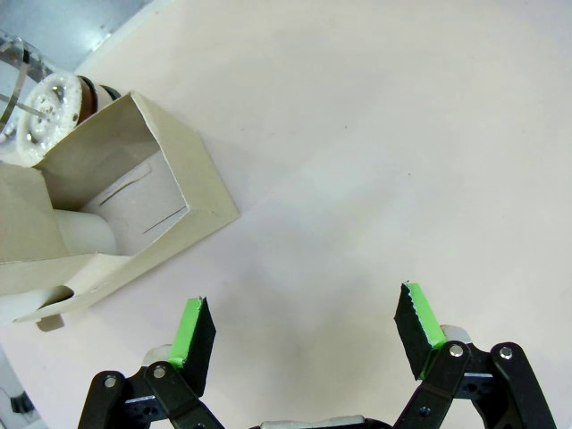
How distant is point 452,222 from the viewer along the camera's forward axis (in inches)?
8.86

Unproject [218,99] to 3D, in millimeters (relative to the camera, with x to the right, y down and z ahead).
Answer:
(-56, -100, 254)

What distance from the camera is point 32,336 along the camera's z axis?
0.891 feet

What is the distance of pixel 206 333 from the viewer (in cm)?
12.5

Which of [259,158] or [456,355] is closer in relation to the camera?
[456,355]

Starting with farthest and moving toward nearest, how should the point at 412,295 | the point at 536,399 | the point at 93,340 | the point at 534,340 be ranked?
the point at 93,340 > the point at 534,340 > the point at 412,295 > the point at 536,399

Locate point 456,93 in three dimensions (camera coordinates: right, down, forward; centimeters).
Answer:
(14.1, -10.4, 22.9)

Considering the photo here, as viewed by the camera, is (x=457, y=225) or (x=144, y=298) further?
(x=144, y=298)

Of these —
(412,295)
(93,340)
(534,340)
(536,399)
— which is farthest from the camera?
(93,340)

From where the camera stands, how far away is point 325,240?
237 millimetres

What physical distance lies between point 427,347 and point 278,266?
153 millimetres

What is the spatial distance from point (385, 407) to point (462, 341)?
0.172 metres

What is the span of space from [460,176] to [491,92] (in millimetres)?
86

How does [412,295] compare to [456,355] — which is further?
[412,295]

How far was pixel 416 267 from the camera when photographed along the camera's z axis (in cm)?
22.7

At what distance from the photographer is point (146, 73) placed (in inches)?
10.47

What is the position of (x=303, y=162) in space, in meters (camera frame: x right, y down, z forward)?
(0.013, -0.043, 0.242)

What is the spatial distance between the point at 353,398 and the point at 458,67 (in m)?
0.288

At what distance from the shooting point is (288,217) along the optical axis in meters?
0.242

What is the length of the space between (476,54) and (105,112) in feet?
0.974

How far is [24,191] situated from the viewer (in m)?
0.144

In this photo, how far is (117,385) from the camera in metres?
0.084

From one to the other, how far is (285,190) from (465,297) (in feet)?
0.535
